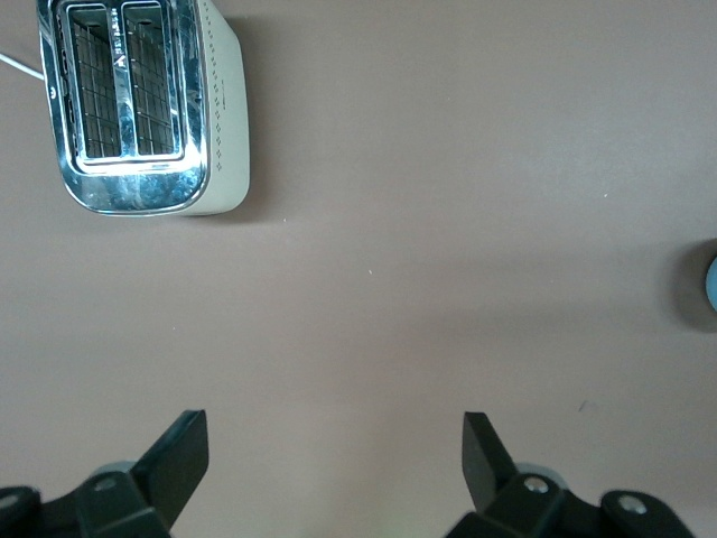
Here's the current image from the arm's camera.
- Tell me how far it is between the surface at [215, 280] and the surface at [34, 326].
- 11.1 inches.
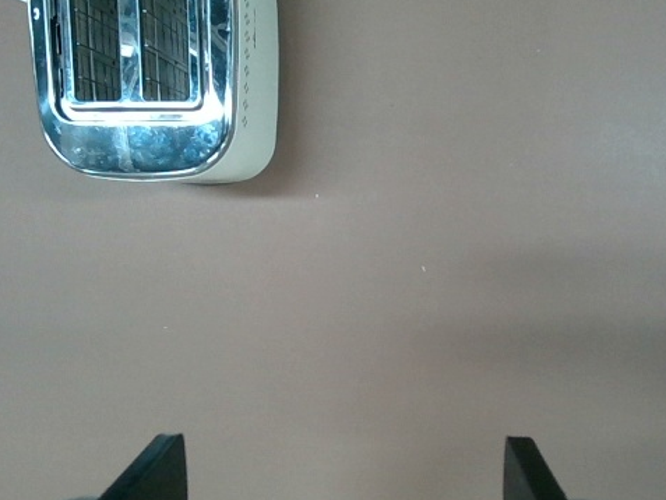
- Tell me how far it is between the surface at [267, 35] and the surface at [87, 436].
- 19.5 inches.
